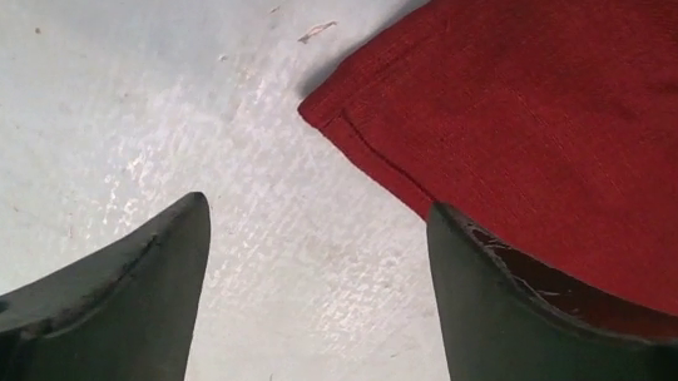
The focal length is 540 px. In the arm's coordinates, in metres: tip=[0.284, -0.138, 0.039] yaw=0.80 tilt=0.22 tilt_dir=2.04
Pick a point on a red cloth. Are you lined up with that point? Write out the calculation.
Red cloth: at (604, 98)
Where the gripper would land: (308, 146)
Error right in the image ~ 0.091 m
Error up in the image ~ 0.017 m
Image right, in the arm's axes = (cos(yaw), sin(yaw)) = (cos(0.80), sin(0.80)) = (0.697, 0.717)
Image up, in the arm's axes = (-sin(yaw), cos(yaw)) = (-0.717, 0.697)
Move = error right * image right + error up * image up = 0.091 * (0.697, 0.717) + 0.017 * (-0.717, 0.697) = (0.051, 0.077) m
Target = tip + move = (0.284, -0.138) + (0.051, 0.077) = (0.335, -0.061) m
Length of the move = sqrt(0.051**2 + 0.077**2) = 0.092 m
Lined up (within 0.02 m)? 0.092 >= 0.02, so no
